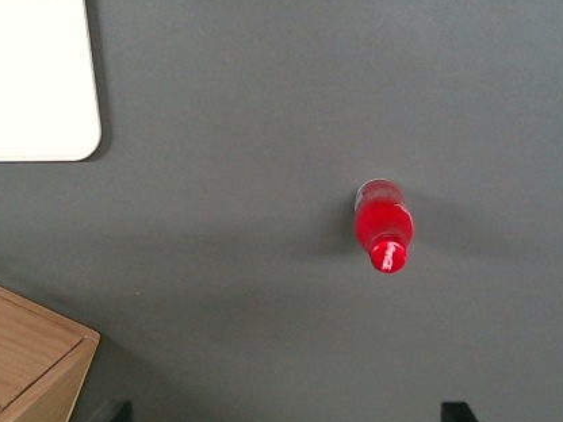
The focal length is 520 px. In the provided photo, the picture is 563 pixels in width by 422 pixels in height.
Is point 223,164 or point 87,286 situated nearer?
point 223,164

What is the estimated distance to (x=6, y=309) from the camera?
2.041 ft

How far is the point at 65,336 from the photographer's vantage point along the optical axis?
0.622 meters

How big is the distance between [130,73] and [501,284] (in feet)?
1.540

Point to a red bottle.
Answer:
(383,231)

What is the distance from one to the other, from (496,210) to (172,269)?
1.227 ft

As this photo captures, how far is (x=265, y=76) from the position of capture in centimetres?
55.3

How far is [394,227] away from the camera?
1.389ft

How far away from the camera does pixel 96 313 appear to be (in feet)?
2.123

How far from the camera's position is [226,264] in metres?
0.610

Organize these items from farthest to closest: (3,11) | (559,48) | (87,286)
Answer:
(87,286) > (3,11) > (559,48)

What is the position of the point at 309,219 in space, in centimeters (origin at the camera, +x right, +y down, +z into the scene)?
(3.2, 1.0, 58.4)

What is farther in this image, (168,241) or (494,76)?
(168,241)

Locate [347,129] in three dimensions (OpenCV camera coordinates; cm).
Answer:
(7.0, -8.7, 55.5)

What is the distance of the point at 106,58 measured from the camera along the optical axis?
0.571m

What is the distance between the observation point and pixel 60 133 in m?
0.595

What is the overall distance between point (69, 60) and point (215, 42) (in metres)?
0.160
